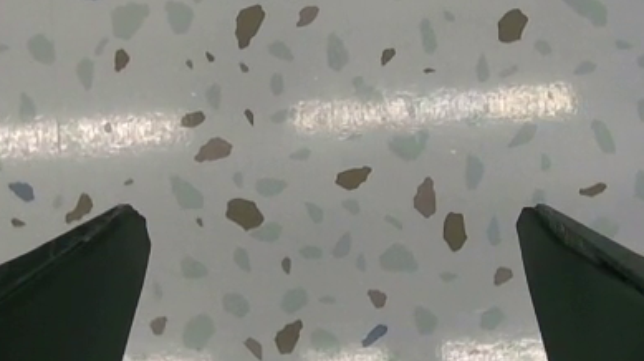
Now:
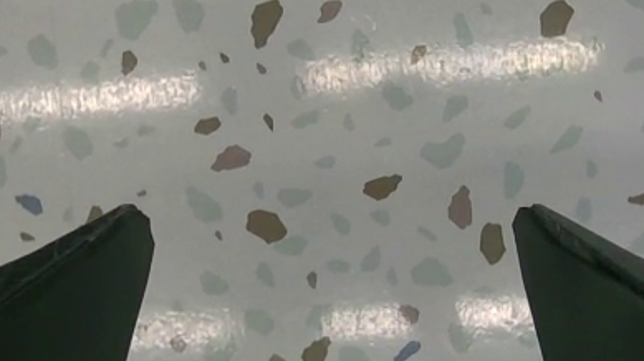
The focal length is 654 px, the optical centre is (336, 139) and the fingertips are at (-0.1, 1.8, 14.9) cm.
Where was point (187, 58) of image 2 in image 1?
[176, 57]
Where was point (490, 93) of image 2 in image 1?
[453, 92]
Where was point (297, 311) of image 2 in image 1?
[271, 295]
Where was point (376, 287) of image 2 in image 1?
[346, 272]
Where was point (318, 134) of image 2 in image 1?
[295, 129]
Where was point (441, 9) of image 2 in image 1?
[408, 15]
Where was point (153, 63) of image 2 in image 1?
[143, 61]
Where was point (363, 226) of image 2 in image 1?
[335, 214]
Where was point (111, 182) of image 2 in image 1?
[100, 171]
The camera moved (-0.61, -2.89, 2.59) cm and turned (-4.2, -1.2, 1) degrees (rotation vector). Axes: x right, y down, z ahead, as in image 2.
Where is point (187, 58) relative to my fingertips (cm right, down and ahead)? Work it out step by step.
Same point in image 1: (176, 57)
Lens distortion: small
Without the rotation = (176, 57) rotated by (4.2, 1.2, -1) degrees = (187, 11)
Disparity in y = 11 − 58 = -47 px
Pixels from centre = 11 − 139 = -128 px
Depth = (focal length × move down − pixels from centre × move ahead) ÷ disparity = (654 × (-2.89) − (-128) × 2.59) ÷ (-47) = (-1890.06 − (-331.52)) ÷ (-47) = -1558.54 ÷ (-47) = 33.2 cm
Right of the camera = (x − centre x) × depth ÷ focal length = (187 − 336) × 33.2 ÷ 654 = -7.6 cm
Down from the camera = (y − centre y) × depth ÷ focal length = (58 − 139) × 33.2 ÷ 654 = -4.1 cm
Offset = (right, down, depth) − fingertips = (-7.6, -4.1, 33.2) − (-0.1, 1.8, 14.9) = (-7.5, -5.9, 18.3) cm
If I closed now, would that point be between the fingertips? no
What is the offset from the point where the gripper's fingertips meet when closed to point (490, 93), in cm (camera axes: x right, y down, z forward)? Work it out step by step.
Same point in image 1: (453, 92)
Lens distortion: small
Without the rotation = (453, 92) rotated by (4.2, 1.2, -1) degrees = (467, 41)
Disparity in y = 41 − 93 = -52 px
Pixels from centre = 41 − 139 = -98 px
Depth = (focal length × move down − pixels from centre × move ahead) ÷ disparity = (654 × (-2.89) − (-98) × 2.59) ÷ (-52) = (-1890.06 − (-253.82)) ÷ (-52) = -1636.24 ÷ (-52) = 31.5 cm
Right of the camera = (x − centre x) × depth ÷ focal length = (490 − 336) × 31.5 ÷ 654 = 7.4 cm
Down from the camera = (y − centre y) × depth ÷ focal length = (93 − 139) × 31.5 ÷ 654 = -2.2 cm
Offset = (right, down, depth) − fingertips = (7.4, -2.2, 31.5) − (-0.1, 1.8, 14.9) = (7.5, -4.0, 16.6) cm
If I closed now, would that point be between the fingertips? no
